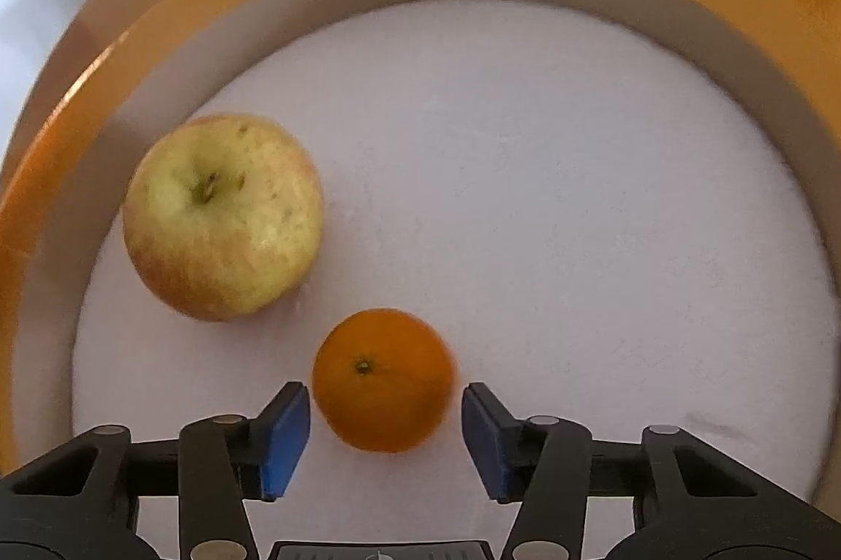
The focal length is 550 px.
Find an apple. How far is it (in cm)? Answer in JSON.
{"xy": [225, 205], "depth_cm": 18.0}
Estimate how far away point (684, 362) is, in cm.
17.1
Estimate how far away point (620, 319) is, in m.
0.184
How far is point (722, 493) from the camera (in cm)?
6.8
